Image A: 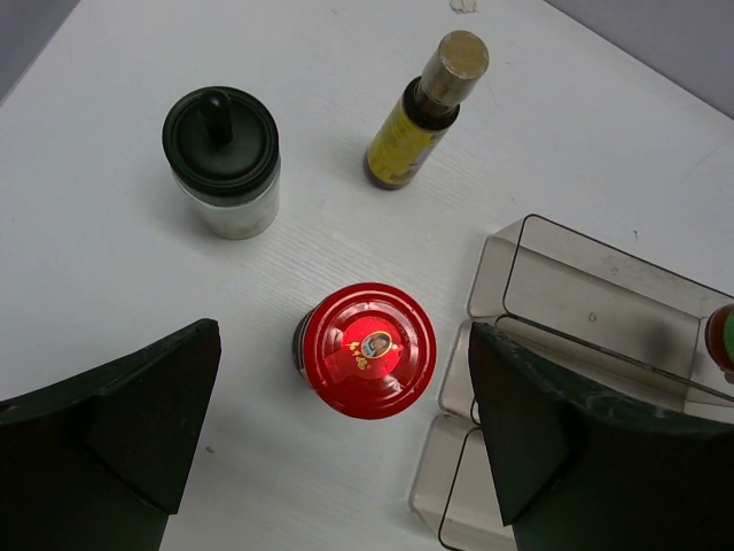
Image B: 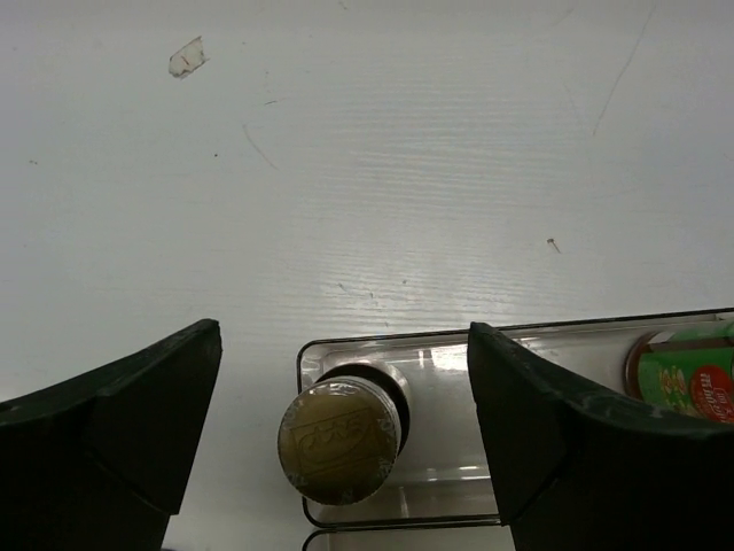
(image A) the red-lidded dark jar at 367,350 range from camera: 0.215 m
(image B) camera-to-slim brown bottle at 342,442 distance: 0.099 m
